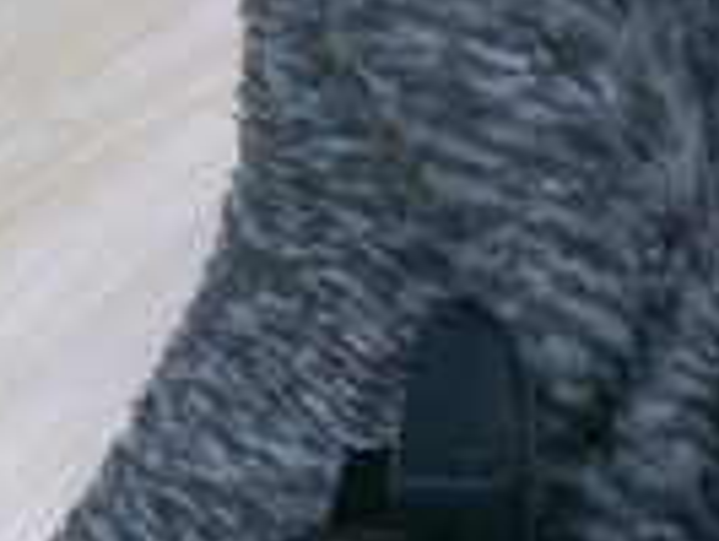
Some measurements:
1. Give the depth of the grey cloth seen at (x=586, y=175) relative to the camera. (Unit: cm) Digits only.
10.8
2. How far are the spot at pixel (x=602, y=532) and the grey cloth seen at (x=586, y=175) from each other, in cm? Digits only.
3.3
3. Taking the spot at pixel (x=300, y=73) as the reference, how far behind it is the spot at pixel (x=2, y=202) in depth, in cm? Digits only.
10.8
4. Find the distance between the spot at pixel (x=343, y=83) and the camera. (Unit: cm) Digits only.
12.7
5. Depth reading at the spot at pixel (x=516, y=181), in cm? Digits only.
10.9
